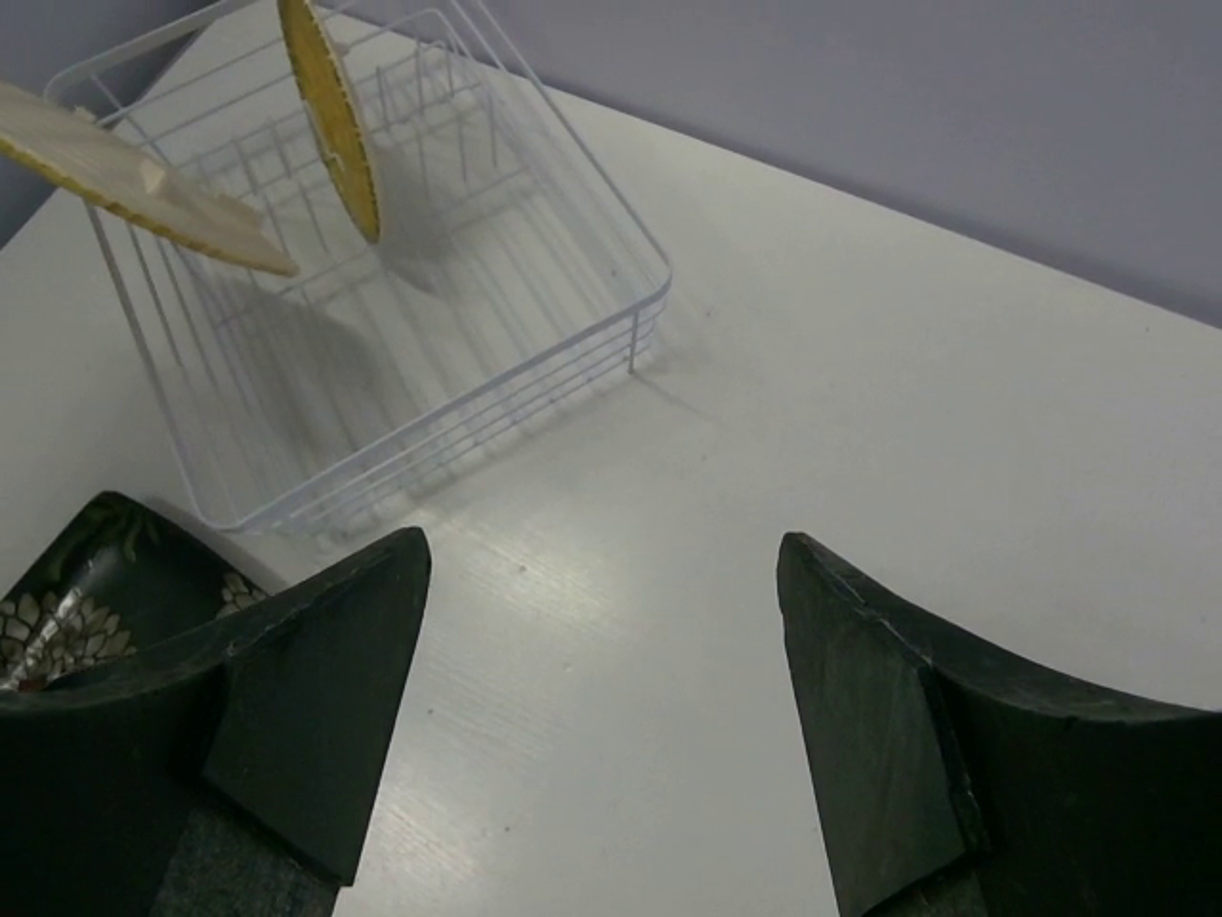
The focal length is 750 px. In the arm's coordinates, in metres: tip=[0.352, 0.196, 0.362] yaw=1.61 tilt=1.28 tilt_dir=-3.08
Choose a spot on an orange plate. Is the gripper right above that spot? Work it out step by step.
Orange plate: pixel (134, 182)
Spot straight below the gripper: (671, 703)
Gap right in the image ≈ -0.248 m
Gap up in the image ≈ 0.222 m
Image right, in the arm's axes = (cos(yaw), sin(yaw)) = (cos(1.61), sin(1.61)) = (-0.039, 0.999)
Image up, in the arm's axes = (-sin(yaw), cos(yaw)) = (-0.999, -0.039)
Move = gap right × image right + gap up × image up = -0.248 × (-0.039, 0.999) + 0.222 × (-0.999, -0.039) = (-0.212, -0.256) m
Target = tip + move = (0.352, 0.196) + (-0.212, -0.256) = (0.140, -0.060) m
Length of the move = √((-0.212)² + (-0.256)²) = 0.332 m
Lined up (within 0.02 m)? 0.332 ≥ 0.02, so no
